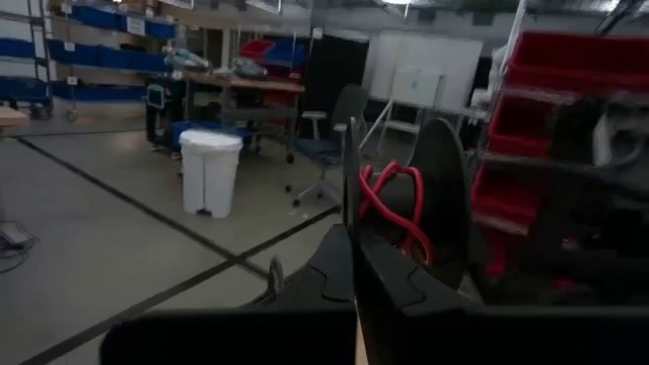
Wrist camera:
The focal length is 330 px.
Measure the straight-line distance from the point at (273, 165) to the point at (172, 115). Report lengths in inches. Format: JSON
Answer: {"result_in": 49.3}
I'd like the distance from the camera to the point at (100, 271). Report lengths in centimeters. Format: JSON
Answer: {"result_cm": 176.8}
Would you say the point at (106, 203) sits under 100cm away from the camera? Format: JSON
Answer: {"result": false}
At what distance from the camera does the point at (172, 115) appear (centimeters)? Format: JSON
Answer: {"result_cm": 360.8}
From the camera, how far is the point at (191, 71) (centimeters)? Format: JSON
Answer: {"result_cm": 347.0}
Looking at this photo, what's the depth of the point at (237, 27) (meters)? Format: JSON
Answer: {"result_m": 5.708}
